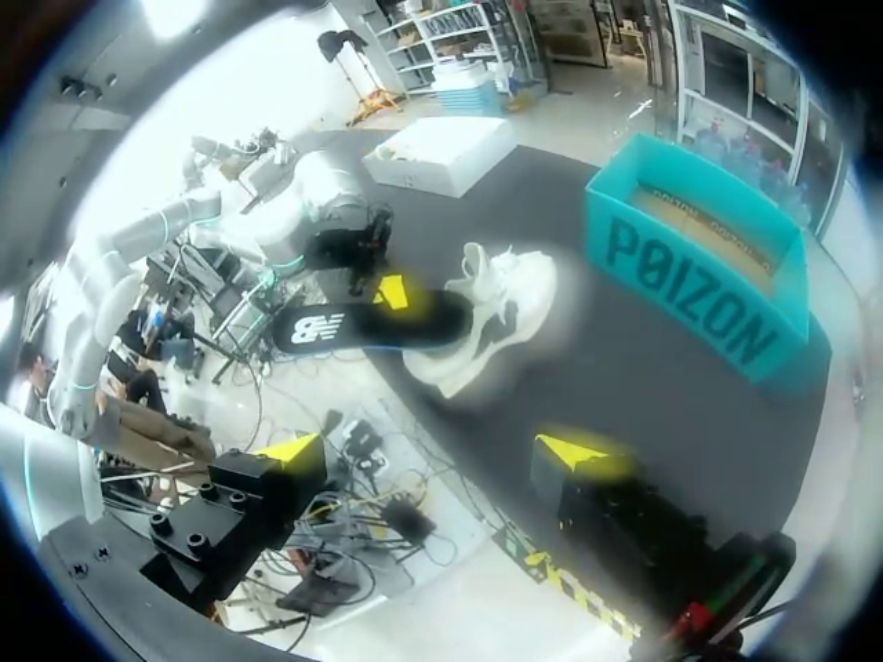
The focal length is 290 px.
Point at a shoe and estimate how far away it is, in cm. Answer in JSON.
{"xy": [511, 288], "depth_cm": 40.2}
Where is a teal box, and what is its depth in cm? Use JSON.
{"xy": [672, 269], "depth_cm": 29.8}
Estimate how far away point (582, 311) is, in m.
0.424
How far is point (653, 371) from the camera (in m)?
0.337
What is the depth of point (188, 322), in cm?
210.8
